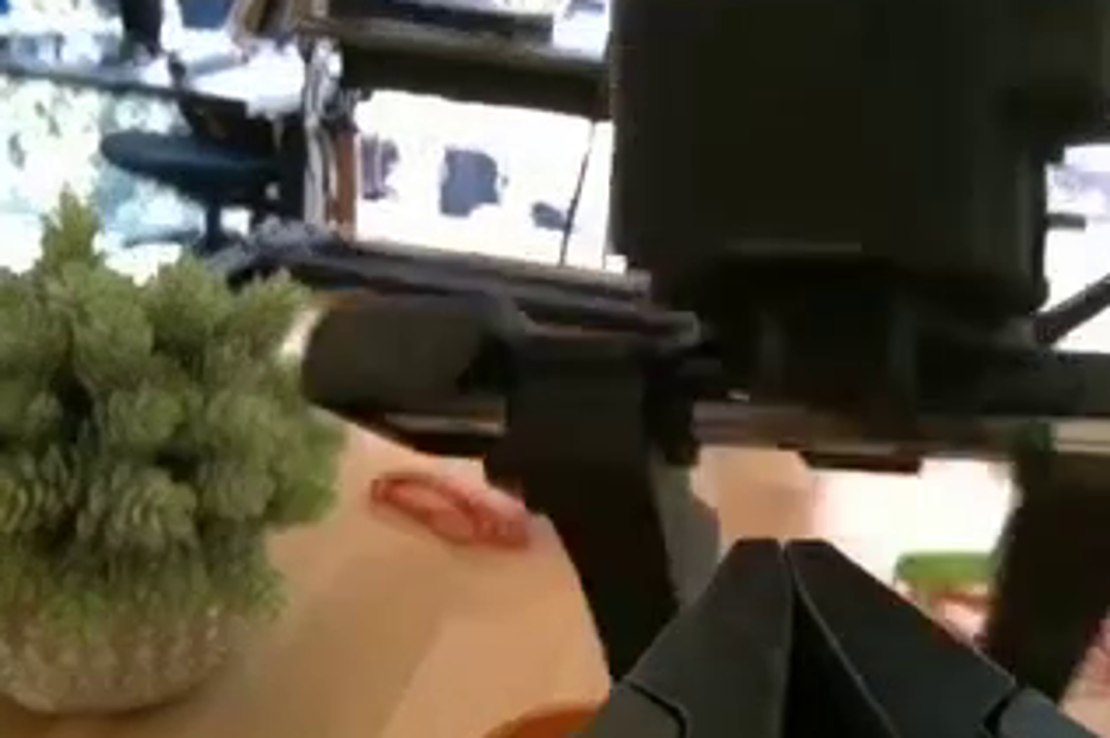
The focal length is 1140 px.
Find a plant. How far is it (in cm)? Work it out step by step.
Position in the image: (71, 449)
Opposite edges: (8, 269), (63, 632)
Size in pixels = √((63 − 8)² + (632 − 269)²) = 367 px
Physical size ≈ 10.1 cm
Distance from the camera = focal length × physical size / size in pixels = 1140 × 10.1 / 367 = 31.4 cm
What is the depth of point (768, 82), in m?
0.13
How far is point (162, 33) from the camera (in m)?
2.29
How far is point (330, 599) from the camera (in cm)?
42.9
